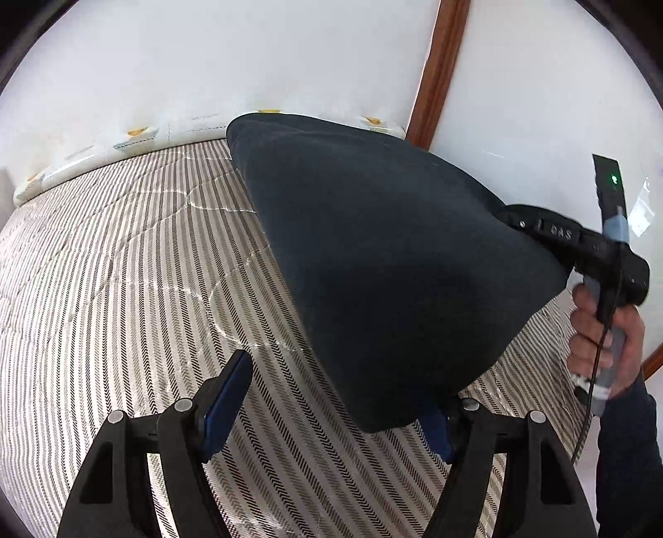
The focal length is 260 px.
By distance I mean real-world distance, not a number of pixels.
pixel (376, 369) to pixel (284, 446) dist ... 6 cm
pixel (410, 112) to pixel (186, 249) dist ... 69 cm
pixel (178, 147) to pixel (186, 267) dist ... 31 cm
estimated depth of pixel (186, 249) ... 18 cm
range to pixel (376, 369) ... 10 cm
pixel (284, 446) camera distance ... 11 cm
